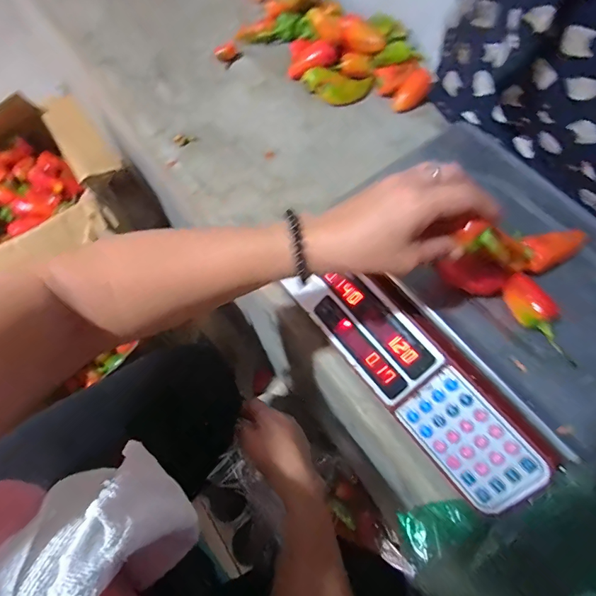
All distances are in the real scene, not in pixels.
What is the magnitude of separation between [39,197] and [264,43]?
1.731 ft

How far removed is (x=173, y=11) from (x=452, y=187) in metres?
0.780

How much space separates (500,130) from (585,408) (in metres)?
0.399

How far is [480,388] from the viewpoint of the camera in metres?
0.399

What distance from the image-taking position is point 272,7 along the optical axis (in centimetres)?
74.3

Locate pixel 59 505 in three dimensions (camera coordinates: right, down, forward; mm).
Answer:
(-122, 106, 211)

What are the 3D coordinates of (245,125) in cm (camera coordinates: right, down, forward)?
(-8.5, -28.2, 67.3)

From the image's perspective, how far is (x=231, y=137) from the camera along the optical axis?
2.180 ft

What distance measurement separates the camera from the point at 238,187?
611 millimetres

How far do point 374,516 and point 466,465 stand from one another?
0.437 meters

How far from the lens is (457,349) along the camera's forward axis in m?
0.411

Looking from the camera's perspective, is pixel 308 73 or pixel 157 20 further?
pixel 157 20

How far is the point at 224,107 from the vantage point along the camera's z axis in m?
0.690

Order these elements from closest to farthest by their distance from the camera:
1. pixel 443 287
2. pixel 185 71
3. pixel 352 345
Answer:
pixel 443 287, pixel 352 345, pixel 185 71

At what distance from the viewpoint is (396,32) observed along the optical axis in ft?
2.155

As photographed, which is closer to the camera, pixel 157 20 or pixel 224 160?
pixel 224 160

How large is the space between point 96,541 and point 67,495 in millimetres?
43

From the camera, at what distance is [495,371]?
1.309 feet

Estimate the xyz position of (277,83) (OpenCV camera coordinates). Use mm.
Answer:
(-35, -369, 706)

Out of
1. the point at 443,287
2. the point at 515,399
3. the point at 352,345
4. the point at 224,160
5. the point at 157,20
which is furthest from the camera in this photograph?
the point at 157,20

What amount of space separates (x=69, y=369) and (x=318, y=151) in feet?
1.691

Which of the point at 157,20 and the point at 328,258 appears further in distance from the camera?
the point at 157,20

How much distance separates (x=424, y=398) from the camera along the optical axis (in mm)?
430
